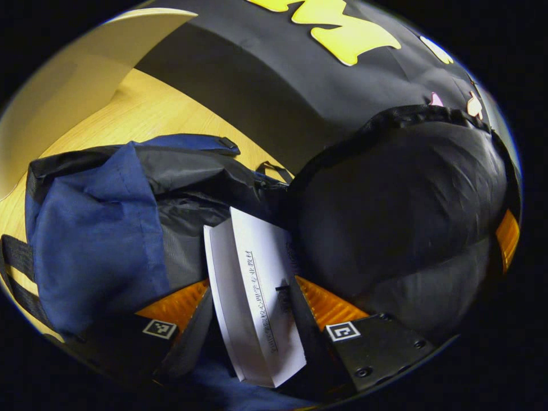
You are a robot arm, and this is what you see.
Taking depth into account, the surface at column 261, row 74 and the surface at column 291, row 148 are 24 centimetres apart.
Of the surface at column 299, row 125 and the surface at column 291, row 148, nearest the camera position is the surface at column 299, row 125.
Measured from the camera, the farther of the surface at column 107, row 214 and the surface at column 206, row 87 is the surface at column 206, row 87.
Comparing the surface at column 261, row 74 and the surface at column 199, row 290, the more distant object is the surface at column 261, row 74.
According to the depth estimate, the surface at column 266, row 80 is 30 centimetres from the camera.
